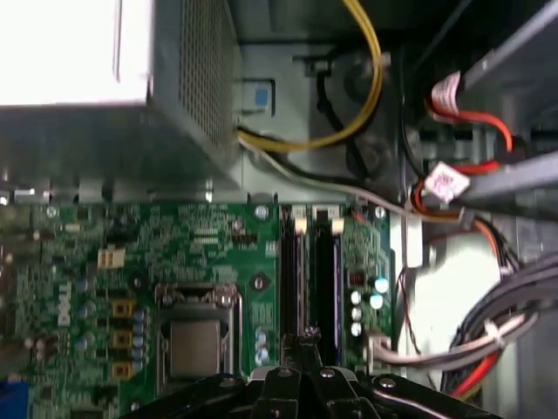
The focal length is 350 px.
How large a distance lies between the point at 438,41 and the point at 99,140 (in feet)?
0.57

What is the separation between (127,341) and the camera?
0.672ft

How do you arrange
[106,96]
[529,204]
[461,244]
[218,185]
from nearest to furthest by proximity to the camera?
[106,96] → [529,204] → [218,185] → [461,244]

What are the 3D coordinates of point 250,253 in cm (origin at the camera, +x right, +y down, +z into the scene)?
(-1.7, 2.4, 21.3)

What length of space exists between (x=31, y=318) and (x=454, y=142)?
288mm

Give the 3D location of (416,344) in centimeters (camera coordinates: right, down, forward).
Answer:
(8.7, 8.2, 21.7)

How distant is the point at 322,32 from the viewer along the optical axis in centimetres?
21.9

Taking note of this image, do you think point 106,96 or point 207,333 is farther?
point 207,333

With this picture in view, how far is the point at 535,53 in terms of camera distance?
126 millimetres

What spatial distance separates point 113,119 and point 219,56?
80 mm

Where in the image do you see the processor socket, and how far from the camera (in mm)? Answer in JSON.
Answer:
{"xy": [193, 337], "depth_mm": 205}

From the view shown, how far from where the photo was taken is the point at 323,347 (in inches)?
7.85

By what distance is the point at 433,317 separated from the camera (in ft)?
0.73

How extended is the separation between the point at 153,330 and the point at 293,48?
7.98 inches

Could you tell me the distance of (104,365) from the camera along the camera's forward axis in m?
0.21

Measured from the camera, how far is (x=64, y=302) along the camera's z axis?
0.21 m

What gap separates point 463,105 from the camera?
0.17 meters

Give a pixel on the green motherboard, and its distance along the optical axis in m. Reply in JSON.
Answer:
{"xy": [174, 254], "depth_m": 0.214}
